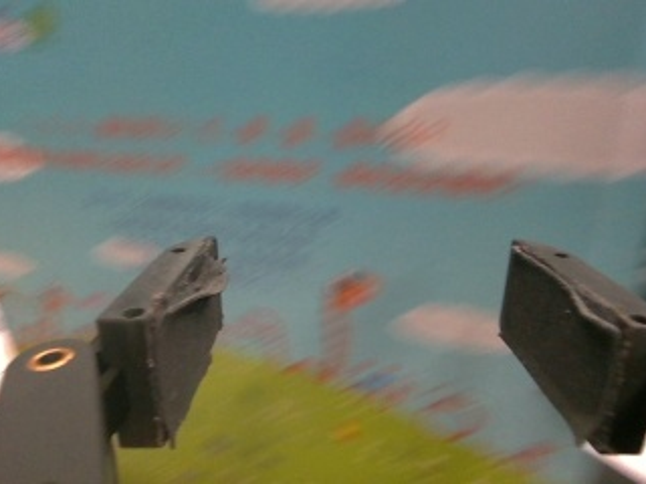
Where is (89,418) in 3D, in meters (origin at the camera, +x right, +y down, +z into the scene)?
(-0.030, 0.023, 0.056)

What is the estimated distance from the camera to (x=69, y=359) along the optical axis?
0.067 meters

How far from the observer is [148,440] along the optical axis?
0.241 feet

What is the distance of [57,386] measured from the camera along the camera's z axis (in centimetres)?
6.1

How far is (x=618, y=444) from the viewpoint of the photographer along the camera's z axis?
0.073 m

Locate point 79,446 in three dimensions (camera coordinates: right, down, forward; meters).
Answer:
(-0.029, 0.025, 0.052)

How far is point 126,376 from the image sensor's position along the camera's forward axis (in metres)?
0.071

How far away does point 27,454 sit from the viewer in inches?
1.99

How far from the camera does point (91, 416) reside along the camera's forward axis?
56 millimetres

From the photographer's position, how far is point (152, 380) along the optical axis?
71mm

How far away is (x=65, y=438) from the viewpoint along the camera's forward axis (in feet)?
0.173
